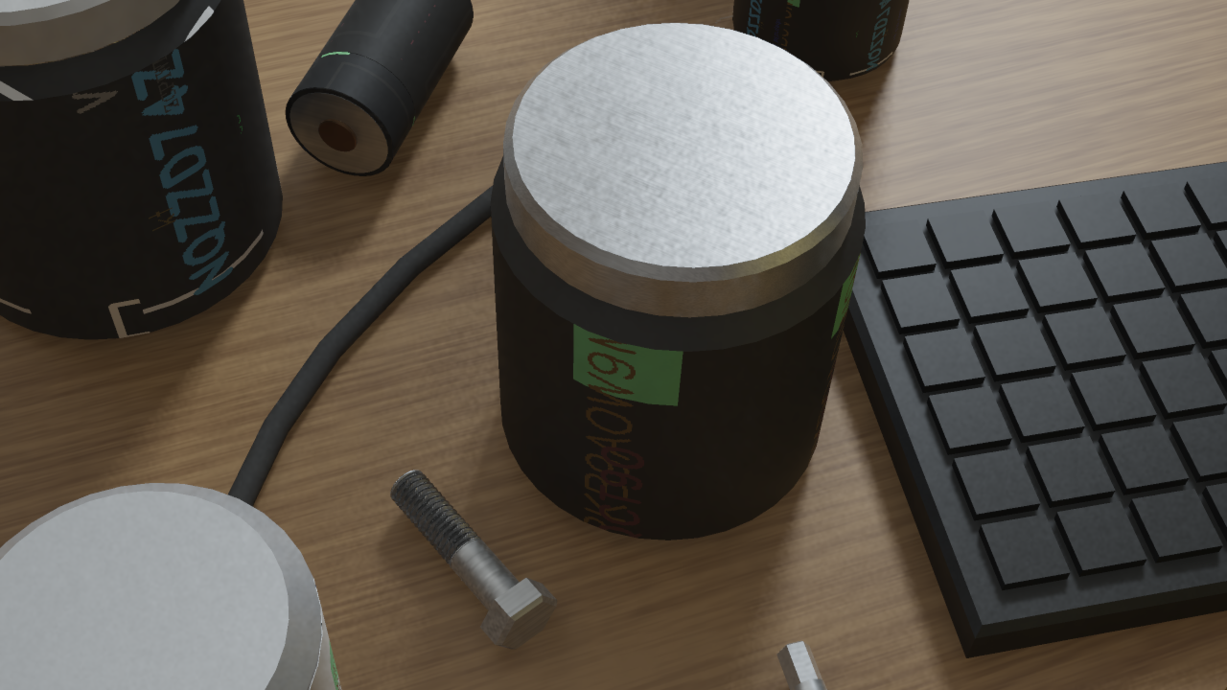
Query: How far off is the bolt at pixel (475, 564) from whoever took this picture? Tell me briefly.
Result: Roughly 36.8 centimetres from the viewpoint.
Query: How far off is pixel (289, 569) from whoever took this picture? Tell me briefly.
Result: Roughly 23.0 centimetres from the viewpoint.
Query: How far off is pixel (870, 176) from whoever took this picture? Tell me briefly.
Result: Roughly 46.5 centimetres from the viewpoint.
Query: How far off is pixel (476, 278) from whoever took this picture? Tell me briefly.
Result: Roughly 43.7 centimetres from the viewpoint.
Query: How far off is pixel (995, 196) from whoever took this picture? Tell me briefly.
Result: Roughly 44.2 centimetres from the viewpoint.
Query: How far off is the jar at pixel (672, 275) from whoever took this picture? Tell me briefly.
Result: Roughly 31.0 centimetres from the viewpoint.
